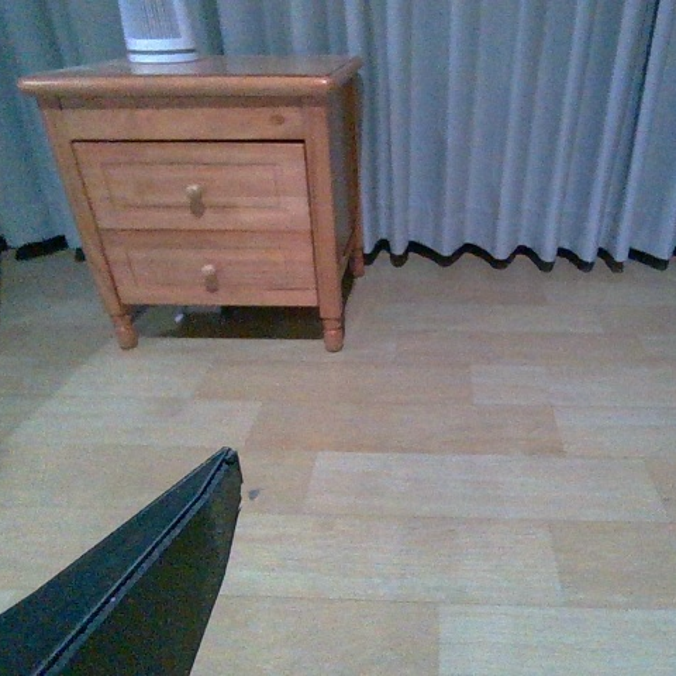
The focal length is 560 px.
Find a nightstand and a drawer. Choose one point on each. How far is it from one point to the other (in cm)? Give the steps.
Nightstand: at (209, 169), depth ≈ 89.9 cm
Drawer: at (142, 186), depth ≈ 91.2 cm
Difference across the image ≈ 11.6 cm
Depth difference = 91.2 - 89.9 = 1.3 cm
Total distance = √(difference across the image² + depth difference²) = √(11.6² + 1.3²) = 11.7 cm
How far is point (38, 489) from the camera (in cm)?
81.9
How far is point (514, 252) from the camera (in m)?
1.523
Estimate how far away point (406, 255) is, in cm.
149.9
